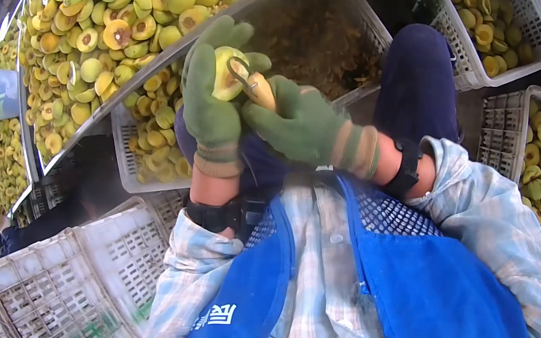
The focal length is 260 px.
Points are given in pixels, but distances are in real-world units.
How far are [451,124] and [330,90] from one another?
0.394m

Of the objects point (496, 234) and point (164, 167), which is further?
point (164, 167)

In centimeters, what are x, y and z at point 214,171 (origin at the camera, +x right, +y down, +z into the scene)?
(-6.1, 0.3, 28.4)

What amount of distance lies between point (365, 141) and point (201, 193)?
0.187 metres

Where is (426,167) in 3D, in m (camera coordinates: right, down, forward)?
(0.160, 0.000, 0.237)

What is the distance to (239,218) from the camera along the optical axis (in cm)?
31.6

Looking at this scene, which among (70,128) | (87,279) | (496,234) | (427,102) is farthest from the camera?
(70,128)

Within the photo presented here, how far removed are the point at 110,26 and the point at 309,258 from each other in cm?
54.6

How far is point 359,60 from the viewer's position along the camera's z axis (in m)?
0.652

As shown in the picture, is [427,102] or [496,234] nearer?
[496,234]

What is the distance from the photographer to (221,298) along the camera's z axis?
197 millimetres

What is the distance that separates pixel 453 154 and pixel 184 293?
12.57 inches

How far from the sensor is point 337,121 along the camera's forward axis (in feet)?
0.793

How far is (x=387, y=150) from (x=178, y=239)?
258mm

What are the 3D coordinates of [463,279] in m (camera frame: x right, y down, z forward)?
(0.140, 0.084, 0.142)

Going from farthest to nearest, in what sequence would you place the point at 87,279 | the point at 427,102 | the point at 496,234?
the point at 87,279 > the point at 427,102 > the point at 496,234

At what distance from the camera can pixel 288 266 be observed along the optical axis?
20.3 cm

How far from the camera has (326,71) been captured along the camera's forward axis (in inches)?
26.52

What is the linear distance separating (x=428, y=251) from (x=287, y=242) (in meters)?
0.122

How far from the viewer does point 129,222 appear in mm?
630

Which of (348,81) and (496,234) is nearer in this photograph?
(496,234)

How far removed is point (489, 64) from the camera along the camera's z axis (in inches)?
18.32

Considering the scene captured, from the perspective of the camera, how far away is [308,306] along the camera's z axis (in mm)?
159
